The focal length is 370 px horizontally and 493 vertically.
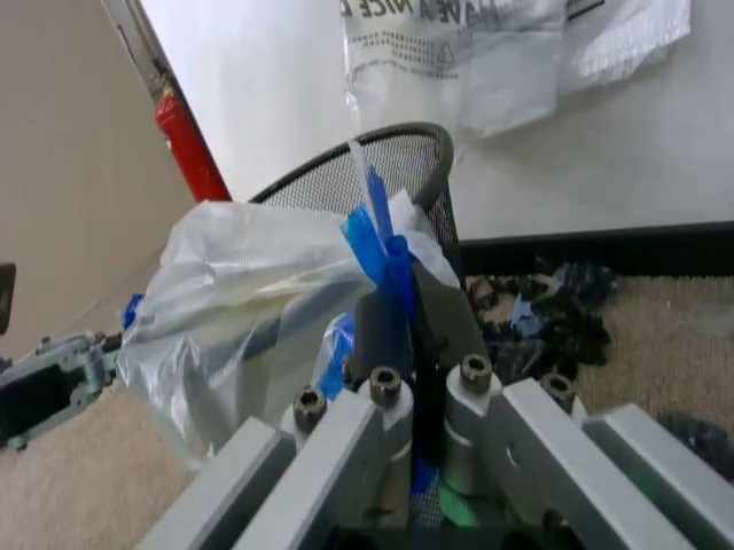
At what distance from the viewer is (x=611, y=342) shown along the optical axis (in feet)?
1.336

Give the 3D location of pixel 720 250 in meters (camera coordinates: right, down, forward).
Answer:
(0.376, -0.020, 0.387)

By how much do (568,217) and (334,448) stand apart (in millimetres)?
496

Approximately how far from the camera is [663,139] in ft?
1.249

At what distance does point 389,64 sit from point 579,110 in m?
0.231

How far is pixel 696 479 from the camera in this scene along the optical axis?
6.1 cm

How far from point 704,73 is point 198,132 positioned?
3.178ft

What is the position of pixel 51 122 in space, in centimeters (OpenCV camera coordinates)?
(-149.9, -55.2, 176.4)

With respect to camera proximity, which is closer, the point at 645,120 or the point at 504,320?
the point at 645,120

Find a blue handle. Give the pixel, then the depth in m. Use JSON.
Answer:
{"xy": [375, 243], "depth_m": 0.123}

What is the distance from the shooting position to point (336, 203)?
36.0 centimetres

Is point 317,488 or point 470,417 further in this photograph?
point 470,417

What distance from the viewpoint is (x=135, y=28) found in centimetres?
206.7

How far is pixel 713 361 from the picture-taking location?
0.344 meters

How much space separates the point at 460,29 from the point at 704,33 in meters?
0.213

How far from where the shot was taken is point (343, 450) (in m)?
0.068

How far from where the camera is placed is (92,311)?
186.7 cm

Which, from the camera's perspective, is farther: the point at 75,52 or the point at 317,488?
the point at 75,52

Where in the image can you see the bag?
[248, 287]
